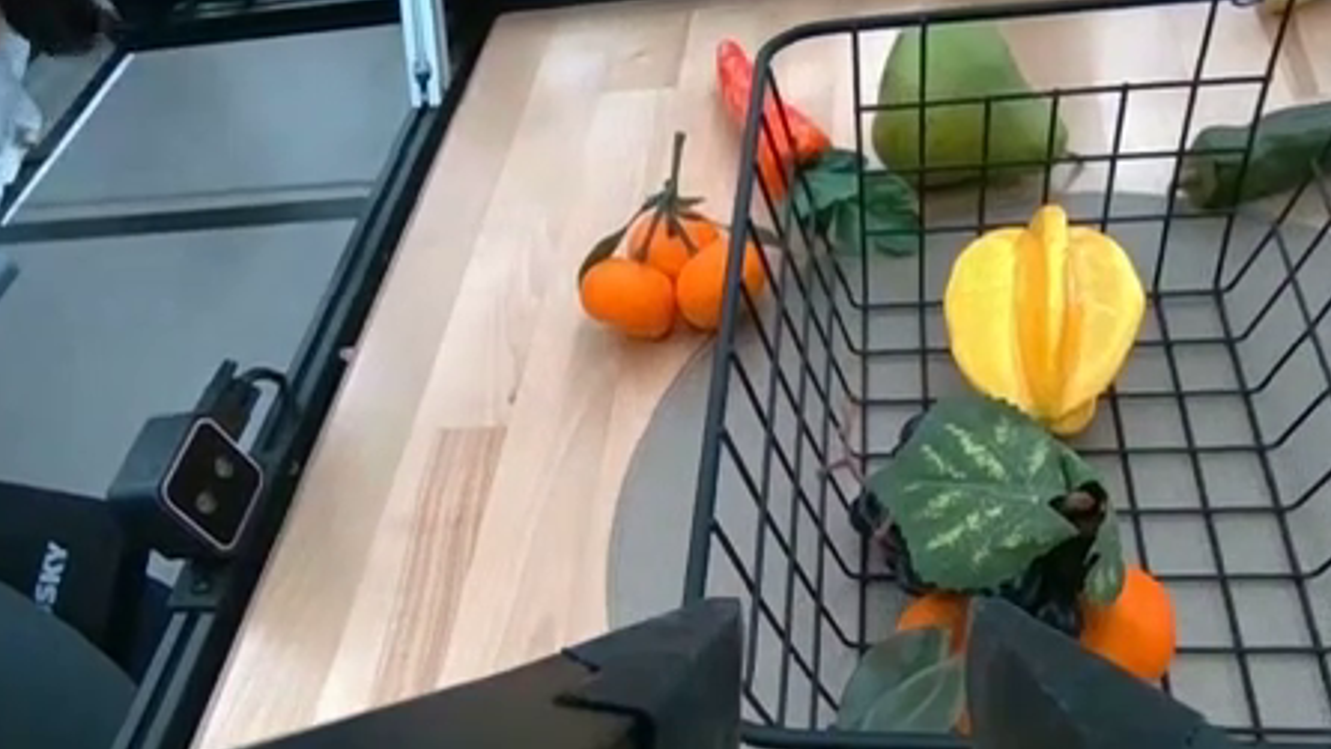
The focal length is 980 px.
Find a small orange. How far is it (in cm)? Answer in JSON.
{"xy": [622, 287], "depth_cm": 41.7}
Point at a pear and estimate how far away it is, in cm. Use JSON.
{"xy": [962, 49], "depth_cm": 41.8}
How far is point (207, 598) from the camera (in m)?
0.384
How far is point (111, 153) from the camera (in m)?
2.086
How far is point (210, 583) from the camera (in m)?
0.389
